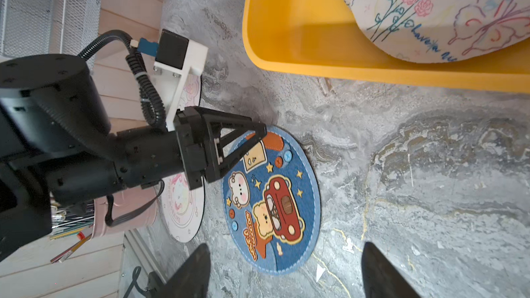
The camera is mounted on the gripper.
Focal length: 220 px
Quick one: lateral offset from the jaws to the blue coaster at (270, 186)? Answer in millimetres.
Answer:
Roughly 28 mm left.
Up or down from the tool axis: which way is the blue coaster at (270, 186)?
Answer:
Shift down.
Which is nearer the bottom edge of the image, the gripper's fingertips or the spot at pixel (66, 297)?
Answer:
The spot at pixel (66, 297) is nearer the bottom of the image than the gripper's fingertips.
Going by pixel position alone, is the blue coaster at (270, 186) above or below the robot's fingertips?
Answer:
In the picture, the blue coaster at (270, 186) is above the robot's fingertips.
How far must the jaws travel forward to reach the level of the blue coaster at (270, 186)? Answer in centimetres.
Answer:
Roughly 17.4 cm ahead of the tips.
